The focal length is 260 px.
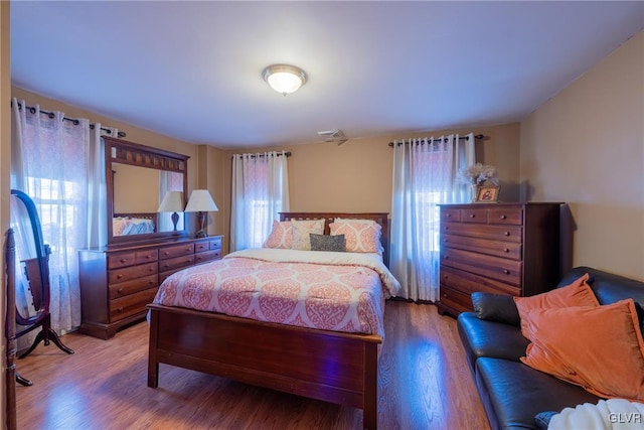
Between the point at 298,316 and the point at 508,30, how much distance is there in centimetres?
214

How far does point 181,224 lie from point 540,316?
418cm

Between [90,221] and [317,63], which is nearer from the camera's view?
[317,63]

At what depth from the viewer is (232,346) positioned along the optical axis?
5.56ft

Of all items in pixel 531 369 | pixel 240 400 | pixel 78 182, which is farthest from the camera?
pixel 78 182

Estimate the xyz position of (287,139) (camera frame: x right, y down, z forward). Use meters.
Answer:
(-0.53, -1.15, 3.92)

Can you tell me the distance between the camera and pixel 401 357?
219 cm

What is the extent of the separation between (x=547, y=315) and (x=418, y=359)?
1.08 meters

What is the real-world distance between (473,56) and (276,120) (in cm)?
206

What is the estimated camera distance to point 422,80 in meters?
2.13

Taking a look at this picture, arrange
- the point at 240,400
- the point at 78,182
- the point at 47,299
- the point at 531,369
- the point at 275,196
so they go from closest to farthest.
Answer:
the point at 531,369 → the point at 240,400 → the point at 47,299 → the point at 78,182 → the point at 275,196

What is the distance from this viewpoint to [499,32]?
1.57 metres

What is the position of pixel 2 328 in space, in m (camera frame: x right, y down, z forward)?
(-1.35, 0.48, 1.09)

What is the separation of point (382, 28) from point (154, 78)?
1813 mm

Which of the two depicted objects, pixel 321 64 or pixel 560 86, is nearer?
pixel 321 64

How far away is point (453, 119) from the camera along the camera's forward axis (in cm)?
306

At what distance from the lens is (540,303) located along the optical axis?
5.51 ft

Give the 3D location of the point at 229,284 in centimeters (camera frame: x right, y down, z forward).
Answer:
(-62, 47, 174)

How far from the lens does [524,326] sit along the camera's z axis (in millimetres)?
1656

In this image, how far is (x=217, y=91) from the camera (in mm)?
2330

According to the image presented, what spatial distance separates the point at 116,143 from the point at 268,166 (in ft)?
6.37

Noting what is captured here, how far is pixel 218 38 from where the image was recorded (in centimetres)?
162

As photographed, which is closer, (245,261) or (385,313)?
(245,261)
